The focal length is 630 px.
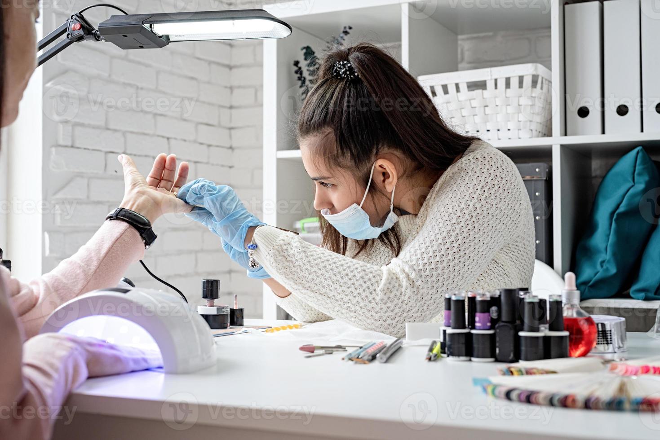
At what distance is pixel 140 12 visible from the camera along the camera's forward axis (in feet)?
7.86

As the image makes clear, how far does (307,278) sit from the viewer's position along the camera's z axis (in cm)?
113

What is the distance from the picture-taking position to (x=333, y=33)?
2.23 metres

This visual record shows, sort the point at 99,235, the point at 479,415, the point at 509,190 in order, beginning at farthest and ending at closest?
the point at 509,190
the point at 99,235
the point at 479,415

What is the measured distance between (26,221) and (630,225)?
181cm

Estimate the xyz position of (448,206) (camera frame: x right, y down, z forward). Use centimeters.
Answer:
(23, -3, 120)

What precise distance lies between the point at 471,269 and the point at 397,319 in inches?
6.9

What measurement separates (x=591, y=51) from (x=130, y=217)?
1395 mm

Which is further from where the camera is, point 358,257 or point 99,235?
point 358,257

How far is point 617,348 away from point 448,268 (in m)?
0.36

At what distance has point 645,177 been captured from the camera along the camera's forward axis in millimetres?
1691

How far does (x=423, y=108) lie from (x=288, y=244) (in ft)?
1.44

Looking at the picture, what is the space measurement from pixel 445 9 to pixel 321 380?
5.22 feet

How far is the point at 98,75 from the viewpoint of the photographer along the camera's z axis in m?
2.19

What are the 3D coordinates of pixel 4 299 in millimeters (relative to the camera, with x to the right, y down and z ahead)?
(-285, 69, 549)

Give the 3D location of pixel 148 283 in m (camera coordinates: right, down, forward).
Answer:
(-0.70, 0.25, 2.42)

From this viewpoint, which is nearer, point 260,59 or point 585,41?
point 585,41

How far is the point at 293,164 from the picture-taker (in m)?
2.16

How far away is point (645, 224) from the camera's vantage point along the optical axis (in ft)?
5.56

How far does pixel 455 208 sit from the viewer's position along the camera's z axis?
3.92ft

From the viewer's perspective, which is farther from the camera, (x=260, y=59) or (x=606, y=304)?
(x=260, y=59)

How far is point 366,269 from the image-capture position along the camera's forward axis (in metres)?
1.14

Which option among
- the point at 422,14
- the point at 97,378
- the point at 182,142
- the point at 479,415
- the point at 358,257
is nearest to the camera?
the point at 479,415
